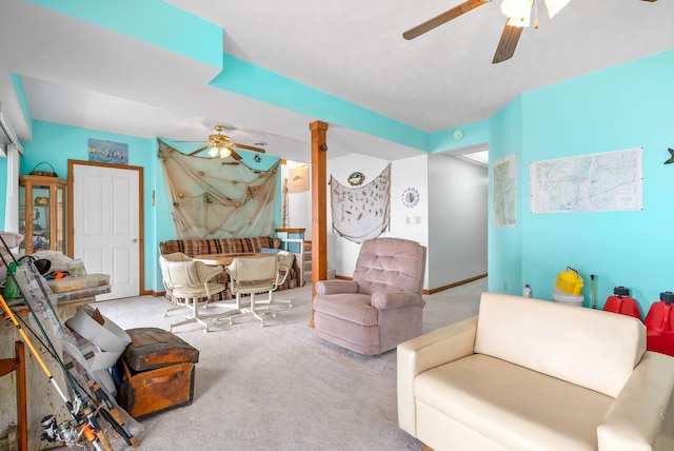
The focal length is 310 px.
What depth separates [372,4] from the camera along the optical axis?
7.05 ft

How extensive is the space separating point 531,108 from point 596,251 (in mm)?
1720

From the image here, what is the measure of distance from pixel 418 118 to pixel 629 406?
4009 millimetres

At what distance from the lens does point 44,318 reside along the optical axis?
1.69 meters

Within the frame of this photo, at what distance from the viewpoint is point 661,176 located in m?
2.87

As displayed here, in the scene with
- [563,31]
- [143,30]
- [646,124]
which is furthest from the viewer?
[646,124]

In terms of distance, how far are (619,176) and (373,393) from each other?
3137 millimetres

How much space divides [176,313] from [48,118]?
3.14m

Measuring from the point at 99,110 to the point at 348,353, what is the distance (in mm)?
4199

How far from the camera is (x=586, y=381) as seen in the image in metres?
1.47

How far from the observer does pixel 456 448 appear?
1421 mm

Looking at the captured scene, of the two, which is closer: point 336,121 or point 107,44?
point 107,44

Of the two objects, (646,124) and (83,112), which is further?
(83,112)

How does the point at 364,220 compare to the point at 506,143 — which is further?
the point at 364,220

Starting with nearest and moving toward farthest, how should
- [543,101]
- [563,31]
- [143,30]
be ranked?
[143,30] < [563,31] < [543,101]

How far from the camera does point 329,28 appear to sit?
7.88 feet

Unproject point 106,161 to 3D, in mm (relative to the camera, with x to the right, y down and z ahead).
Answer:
(-3544, -981, 4832)

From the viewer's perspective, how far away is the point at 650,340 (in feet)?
8.63

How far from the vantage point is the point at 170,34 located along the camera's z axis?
2129 millimetres

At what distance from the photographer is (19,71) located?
2309 millimetres

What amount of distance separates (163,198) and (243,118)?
257 centimetres

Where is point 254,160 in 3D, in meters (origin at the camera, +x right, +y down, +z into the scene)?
(-1.65, -1.29, 6.26)

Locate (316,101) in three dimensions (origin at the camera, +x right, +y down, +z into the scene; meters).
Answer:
(-0.23, -1.38, 3.51)
